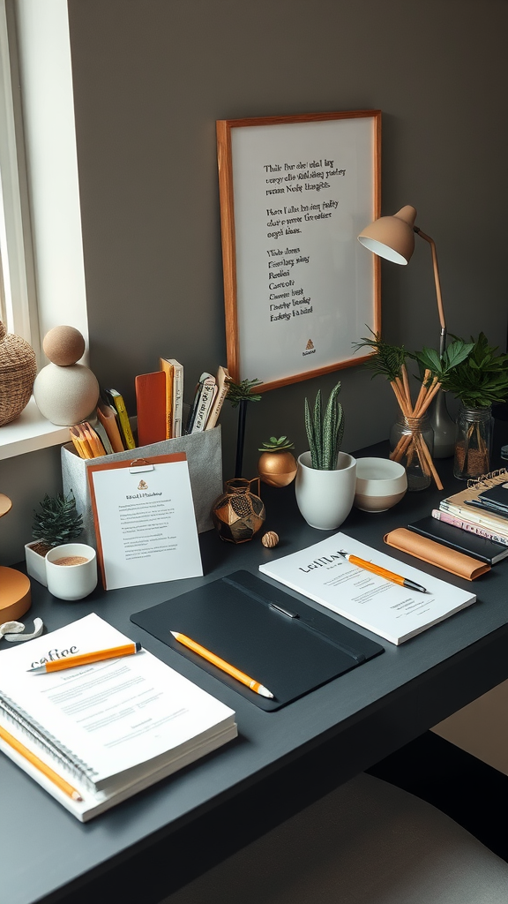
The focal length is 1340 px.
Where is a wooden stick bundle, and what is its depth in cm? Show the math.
Location: (414, 415)
Opposite edges: (404, 365), (438, 489)
Apparent span = √((438 - 404)² + (489 - 365)²) = 129 px
Actual span ≈ 21.3 cm
Distance = focal length · actual span / apparent span = 1340 · 21.3 / 129 = 221.3 cm
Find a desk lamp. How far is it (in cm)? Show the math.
Location: (401, 252)
Opposite edges: (394, 215), (451, 454)
Apparent span = √((451 - 394)² + (454 - 215)²) = 246 px
Actual span ≈ 38.7 cm
Distance = focal length · actual span / apparent span = 1340 · 38.7 / 246 = 210.8 cm
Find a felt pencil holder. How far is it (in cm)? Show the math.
Location: (197, 463)
Opposite edges: (63, 485), (220, 464)
Apparent span = √((220 - 63)² + (485 - 464)²) = 158 px
Actual span ≈ 23.6 cm
Distance = focal length · actual span / apparent span = 1340 · 23.6 / 158 = 200.2 cm
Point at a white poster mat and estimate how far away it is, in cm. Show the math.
Location: (302, 243)
Opposite edges: (288, 380), (310, 122)
Apparent span = √((310 - 288)² + (380 - 122)²) = 259 px
Actual span ≈ 42.1 cm
Distance = focal length · actual span / apparent span = 1340 · 42.1 / 259 = 217.8 cm
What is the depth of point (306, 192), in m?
2.152
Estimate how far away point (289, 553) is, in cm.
199.8
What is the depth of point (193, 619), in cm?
181.9
